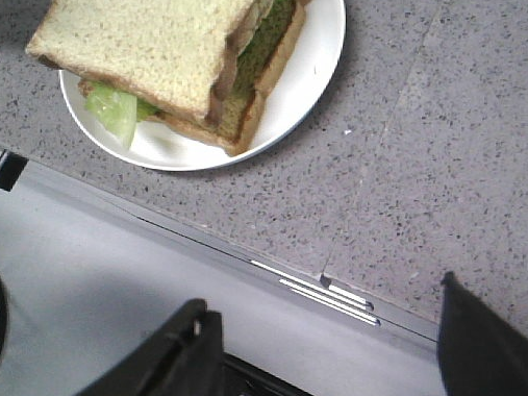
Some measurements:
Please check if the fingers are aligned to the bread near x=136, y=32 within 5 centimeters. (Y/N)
N
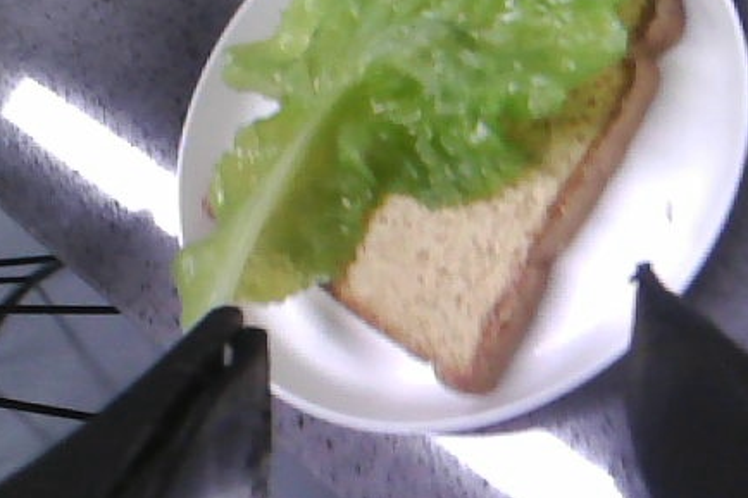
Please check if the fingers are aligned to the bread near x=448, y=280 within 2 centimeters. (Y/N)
N
